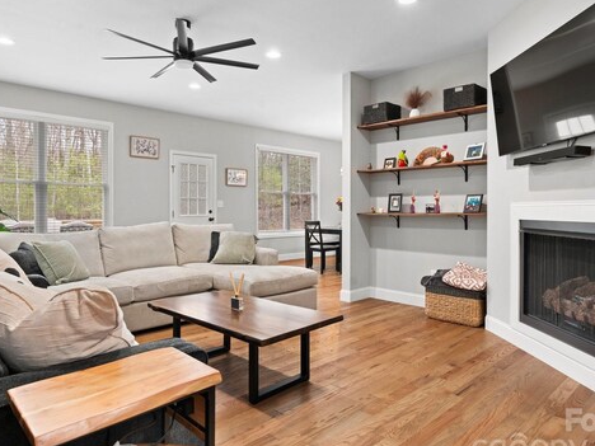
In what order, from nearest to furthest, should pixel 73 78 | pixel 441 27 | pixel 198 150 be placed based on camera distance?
pixel 441 27
pixel 73 78
pixel 198 150

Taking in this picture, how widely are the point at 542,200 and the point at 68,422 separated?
3147 mm

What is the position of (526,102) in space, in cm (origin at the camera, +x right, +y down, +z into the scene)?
(162, -86, 301)

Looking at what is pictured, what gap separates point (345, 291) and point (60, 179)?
13.3ft

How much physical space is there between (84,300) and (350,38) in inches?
137

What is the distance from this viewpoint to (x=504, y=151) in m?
3.38

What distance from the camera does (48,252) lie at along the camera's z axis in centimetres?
362

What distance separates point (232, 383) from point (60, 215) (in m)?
4.28

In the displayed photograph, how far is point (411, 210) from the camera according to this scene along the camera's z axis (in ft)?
15.5

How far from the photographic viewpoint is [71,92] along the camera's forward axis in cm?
555

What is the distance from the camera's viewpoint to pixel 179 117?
6892 mm

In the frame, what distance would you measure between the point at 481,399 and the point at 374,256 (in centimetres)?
276

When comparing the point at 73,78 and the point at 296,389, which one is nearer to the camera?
the point at 296,389

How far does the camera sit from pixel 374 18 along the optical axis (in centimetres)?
350

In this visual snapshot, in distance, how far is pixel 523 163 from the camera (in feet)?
10.2

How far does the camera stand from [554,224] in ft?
9.53

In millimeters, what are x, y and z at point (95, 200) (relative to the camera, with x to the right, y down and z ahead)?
(-2883, -330, 5995)

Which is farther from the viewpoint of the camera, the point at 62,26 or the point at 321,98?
the point at 321,98

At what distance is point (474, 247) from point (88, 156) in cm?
513

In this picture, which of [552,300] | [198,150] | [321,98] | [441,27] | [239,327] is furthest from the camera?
[198,150]

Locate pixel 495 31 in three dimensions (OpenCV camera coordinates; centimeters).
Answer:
(171, -167, 367)

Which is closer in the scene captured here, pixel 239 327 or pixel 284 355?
pixel 239 327

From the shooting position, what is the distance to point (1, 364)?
4.14ft
